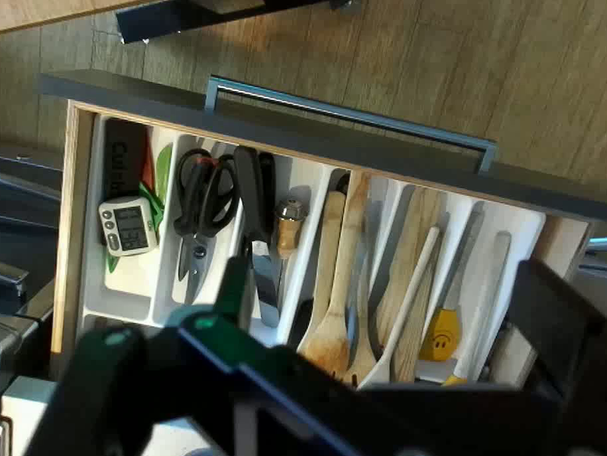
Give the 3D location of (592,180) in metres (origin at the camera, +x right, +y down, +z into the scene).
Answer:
(0.844, -0.138, 1.444)

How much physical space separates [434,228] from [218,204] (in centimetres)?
28.5

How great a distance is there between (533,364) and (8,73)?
1418 mm

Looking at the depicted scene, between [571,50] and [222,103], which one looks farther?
[571,50]

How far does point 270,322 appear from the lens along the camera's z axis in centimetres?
70.0

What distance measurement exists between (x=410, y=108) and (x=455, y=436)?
4.408 feet

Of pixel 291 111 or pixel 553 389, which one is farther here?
pixel 553 389

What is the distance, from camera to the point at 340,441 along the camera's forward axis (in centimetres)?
7.4

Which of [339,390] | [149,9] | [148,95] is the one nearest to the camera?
[339,390]

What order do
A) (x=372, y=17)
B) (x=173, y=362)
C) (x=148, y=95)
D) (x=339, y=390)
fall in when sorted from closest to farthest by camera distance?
1. (x=339, y=390)
2. (x=173, y=362)
3. (x=148, y=95)
4. (x=372, y=17)

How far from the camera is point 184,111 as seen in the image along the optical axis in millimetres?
521

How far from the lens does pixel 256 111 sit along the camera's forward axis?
0.563 m

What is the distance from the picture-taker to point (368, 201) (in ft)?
2.047

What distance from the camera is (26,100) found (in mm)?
1325

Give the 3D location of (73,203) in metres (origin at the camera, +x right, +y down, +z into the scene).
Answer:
(-0.273, -0.029, 0.568)

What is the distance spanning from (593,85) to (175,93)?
122.3 centimetres

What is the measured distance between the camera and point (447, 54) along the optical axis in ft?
4.276

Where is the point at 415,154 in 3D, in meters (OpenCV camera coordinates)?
(0.129, -0.086, 0.569)

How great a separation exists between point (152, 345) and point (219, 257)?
0.550 m

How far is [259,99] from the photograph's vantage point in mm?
537

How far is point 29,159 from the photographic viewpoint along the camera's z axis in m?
1.261

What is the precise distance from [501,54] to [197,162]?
3.425ft

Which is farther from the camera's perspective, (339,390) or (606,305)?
(606,305)
